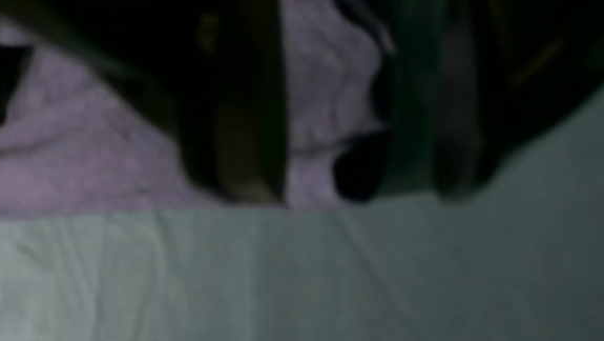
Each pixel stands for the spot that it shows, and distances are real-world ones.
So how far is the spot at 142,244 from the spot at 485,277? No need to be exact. ~199 mm
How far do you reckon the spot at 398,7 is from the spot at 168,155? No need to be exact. ~147 mm
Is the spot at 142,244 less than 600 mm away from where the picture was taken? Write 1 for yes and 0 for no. 1
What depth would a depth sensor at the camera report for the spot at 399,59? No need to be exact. ~191 mm
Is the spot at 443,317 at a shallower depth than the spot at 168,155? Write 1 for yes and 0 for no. 1
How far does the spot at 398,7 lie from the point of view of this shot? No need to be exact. ~190 mm
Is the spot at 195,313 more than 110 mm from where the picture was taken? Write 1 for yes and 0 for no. 1
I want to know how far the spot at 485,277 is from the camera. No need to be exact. ~164 mm
